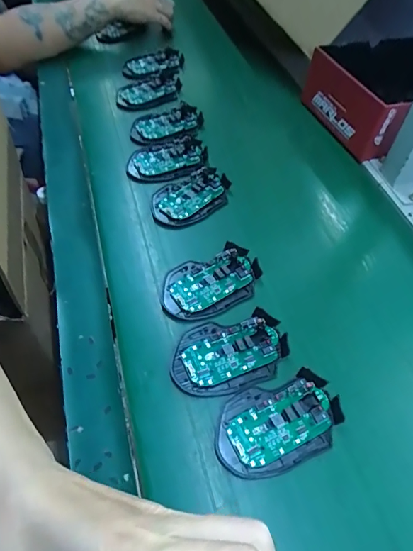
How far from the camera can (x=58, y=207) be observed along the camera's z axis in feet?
1.699

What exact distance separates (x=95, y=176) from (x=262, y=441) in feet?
1.342

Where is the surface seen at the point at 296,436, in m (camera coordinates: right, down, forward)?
(0.078, 0.140, 0.345)

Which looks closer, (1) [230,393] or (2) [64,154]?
(1) [230,393]

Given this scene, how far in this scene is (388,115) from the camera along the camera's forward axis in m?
0.544

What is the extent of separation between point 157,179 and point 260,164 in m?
0.191

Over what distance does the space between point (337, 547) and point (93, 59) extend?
916 millimetres

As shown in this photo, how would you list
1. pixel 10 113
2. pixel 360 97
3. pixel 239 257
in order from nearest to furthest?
pixel 239 257 < pixel 360 97 < pixel 10 113

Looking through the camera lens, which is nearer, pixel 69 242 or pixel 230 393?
pixel 230 393

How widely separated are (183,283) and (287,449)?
7.62 inches

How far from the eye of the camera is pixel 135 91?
0.673m

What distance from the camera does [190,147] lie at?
1.906 feet

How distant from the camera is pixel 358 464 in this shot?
0.341m

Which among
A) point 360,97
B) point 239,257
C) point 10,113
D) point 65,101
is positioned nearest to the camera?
point 239,257

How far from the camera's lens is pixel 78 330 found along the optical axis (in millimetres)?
401

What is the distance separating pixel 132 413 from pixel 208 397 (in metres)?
0.072

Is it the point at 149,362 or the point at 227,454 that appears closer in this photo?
the point at 227,454

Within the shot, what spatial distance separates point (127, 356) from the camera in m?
0.400

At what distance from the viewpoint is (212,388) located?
0.371 m

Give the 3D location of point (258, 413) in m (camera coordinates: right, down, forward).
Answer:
(0.046, 0.123, 0.355)

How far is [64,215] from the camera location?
1.662ft

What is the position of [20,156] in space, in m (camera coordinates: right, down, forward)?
(-0.463, -0.297, 0.994)

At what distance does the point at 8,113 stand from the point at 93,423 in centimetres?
94.3
